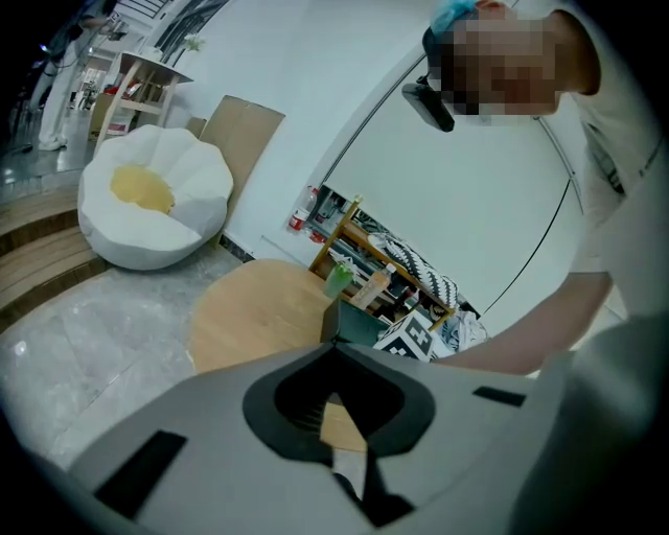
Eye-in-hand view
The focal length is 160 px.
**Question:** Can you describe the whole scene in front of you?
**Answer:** A tilted wide-angle view shows a bright room with white walls, a shiny grey floor and a round wooden table. A white flower-shaped seat with a yellow centre is on the left, near a wooden step, and a cluttered wooden rack with bottles stands behind the table. On the right, a person in a white top with a blurred face leans in, and part of a grey and black gripper fills the bottom.

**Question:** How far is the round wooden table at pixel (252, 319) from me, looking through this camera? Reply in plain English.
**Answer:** Close to 31.9cm.

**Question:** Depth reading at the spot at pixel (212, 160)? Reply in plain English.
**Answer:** The camera is 72.1cm from the spot at pixel (212, 160).

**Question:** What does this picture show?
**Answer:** It shows a room with a round wooden table, a flower-shaped seat and a cluttered rack, with a person in a white top leaning in from the right.

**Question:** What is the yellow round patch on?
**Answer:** The white flower-shaped seat

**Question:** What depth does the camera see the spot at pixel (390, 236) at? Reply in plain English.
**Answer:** The camera is 71.0cm from the spot at pixel (390, 236).

